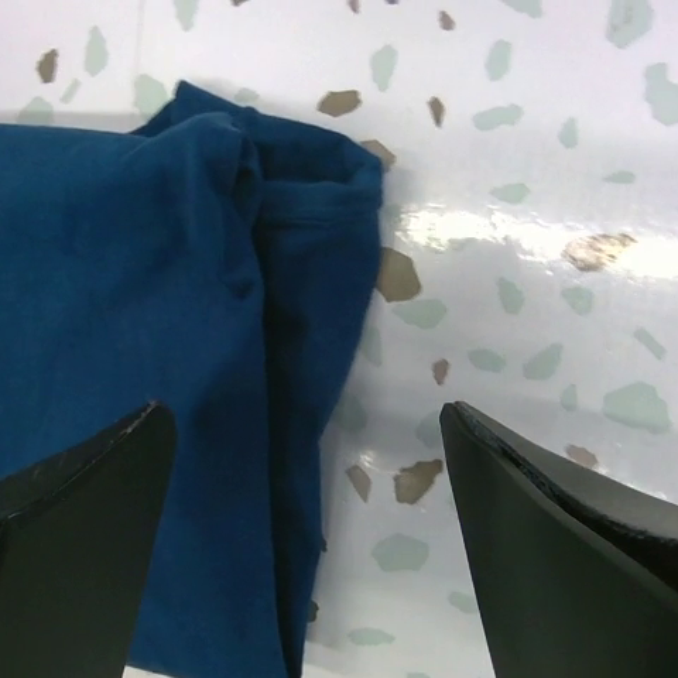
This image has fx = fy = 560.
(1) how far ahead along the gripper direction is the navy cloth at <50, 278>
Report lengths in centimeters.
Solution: 4.6
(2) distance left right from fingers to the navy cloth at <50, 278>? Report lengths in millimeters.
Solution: left 81
